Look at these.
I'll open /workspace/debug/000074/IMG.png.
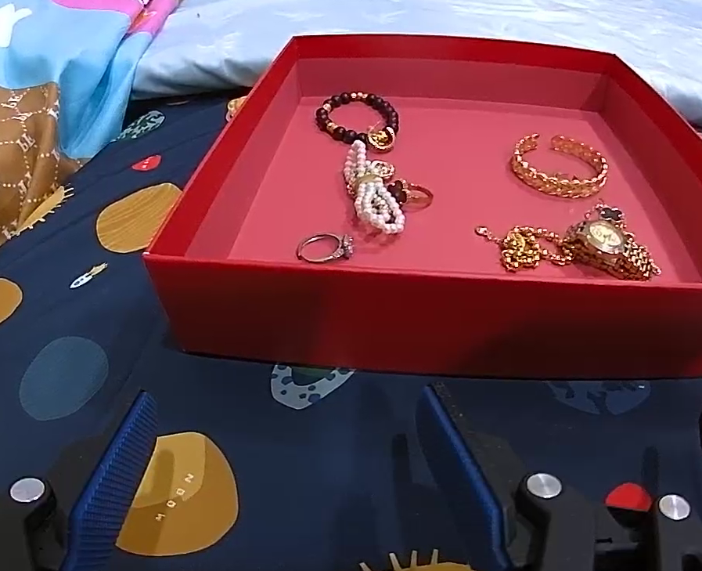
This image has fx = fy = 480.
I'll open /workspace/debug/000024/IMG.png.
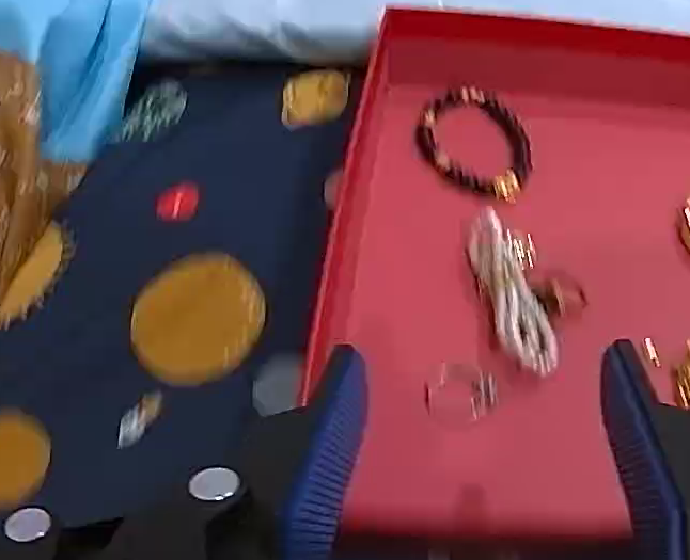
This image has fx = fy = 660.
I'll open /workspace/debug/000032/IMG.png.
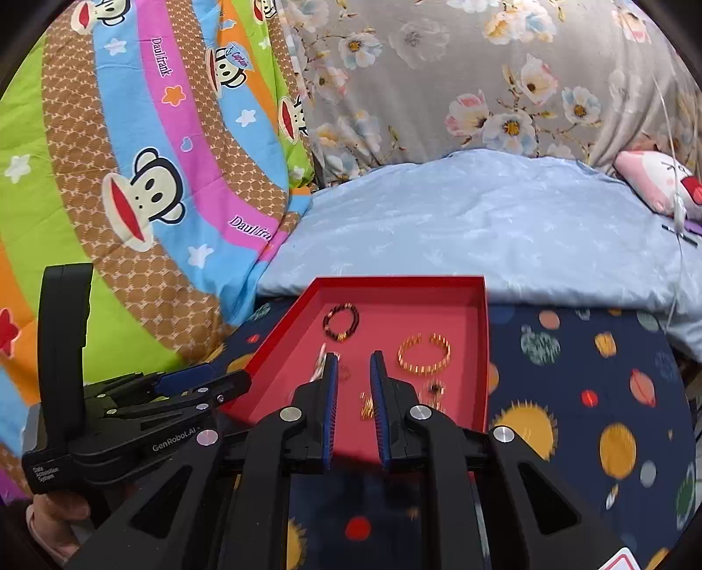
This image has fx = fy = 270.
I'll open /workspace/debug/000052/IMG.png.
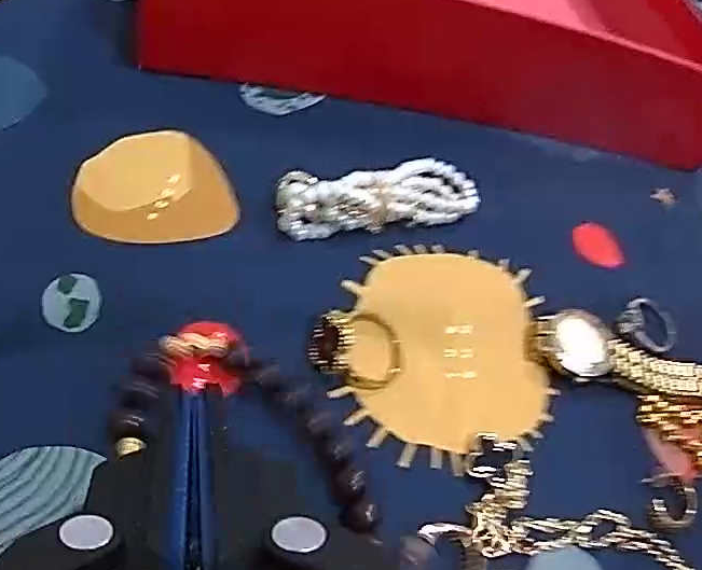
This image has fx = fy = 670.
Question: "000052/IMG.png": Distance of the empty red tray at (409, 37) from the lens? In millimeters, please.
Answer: 204

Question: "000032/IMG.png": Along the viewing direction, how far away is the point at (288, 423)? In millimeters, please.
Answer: 73

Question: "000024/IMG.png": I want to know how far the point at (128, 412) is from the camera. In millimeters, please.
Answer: 230

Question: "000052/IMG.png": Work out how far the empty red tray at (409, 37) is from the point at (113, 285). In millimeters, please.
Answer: 122

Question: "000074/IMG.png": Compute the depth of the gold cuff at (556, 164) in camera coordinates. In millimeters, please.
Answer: 260

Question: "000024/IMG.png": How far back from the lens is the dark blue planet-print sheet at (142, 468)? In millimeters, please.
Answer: 216

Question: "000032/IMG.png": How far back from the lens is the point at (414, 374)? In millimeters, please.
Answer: 275

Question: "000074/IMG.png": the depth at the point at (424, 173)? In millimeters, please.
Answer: 256

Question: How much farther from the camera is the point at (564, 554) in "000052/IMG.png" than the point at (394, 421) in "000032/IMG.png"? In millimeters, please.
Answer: 74

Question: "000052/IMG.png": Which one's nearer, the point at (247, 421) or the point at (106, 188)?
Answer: point at (247, 421)

